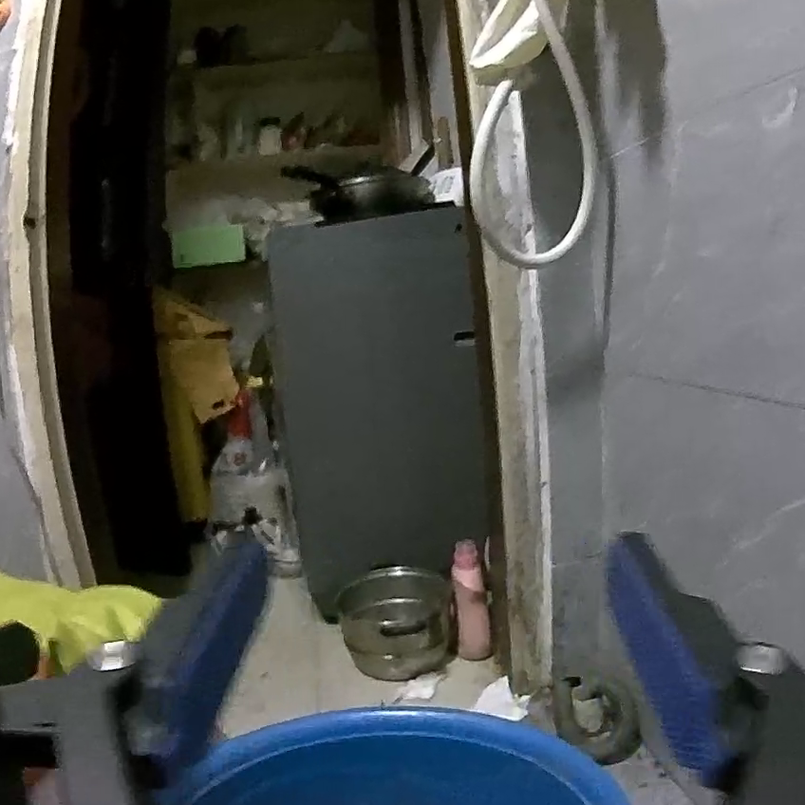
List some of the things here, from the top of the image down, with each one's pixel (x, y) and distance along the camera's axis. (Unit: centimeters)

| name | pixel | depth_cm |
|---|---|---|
| metal pot | [372, 190] | 131.9 |
| green box | [196, 246] | 179.1 |
| gray refrigerator | [376, 353] | 116.1 |
| pink bottle | [471, 598] | 102.8 |
| metal pot | [397, 623] | 99.2 |

